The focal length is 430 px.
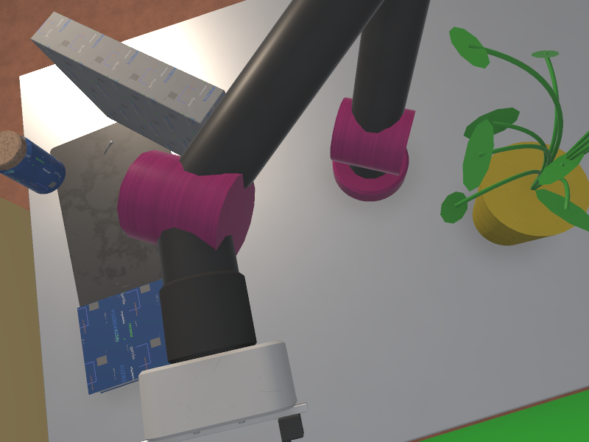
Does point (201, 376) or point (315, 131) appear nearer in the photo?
point (201, 376)

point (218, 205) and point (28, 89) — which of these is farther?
point (28, 89)

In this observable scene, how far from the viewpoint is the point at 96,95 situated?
25.51 inches

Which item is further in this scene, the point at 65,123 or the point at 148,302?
the point at 65,123

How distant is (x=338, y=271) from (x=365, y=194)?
0.384 ft

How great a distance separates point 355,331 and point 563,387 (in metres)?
0.26

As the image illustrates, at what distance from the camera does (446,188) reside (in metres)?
0.63

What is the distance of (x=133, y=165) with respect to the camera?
363 mm

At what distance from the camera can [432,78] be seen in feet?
2.27

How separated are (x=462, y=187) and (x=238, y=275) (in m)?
0.41

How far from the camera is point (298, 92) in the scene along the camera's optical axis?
36.1 cm

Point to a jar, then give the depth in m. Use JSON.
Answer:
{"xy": [29, 163], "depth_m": 0.637}

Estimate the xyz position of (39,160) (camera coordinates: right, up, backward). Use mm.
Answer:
(-389, 93, -652)

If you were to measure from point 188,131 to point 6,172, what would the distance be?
0.995 feet

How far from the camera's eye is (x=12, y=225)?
1172mm

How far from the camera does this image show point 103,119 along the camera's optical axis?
74.7 cm

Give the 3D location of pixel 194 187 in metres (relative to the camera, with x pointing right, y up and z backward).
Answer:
(-0.082, 0.027, -0.348)

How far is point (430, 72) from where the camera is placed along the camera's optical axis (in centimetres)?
69.5
